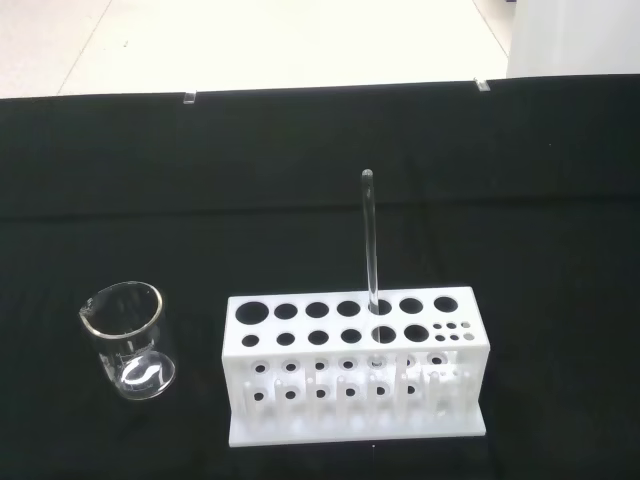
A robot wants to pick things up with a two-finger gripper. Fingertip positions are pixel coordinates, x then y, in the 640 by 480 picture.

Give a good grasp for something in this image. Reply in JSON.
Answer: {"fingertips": [[353, 194], [356, 216]]}

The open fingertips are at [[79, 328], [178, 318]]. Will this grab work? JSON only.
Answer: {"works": true}

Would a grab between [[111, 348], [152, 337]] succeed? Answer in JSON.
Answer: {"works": false, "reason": "too_narrow"}

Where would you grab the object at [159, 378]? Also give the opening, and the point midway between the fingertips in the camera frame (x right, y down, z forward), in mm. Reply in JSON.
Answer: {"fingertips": [[78, 347], [177, 312]], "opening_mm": 90, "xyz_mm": [-178, 82, 567]}

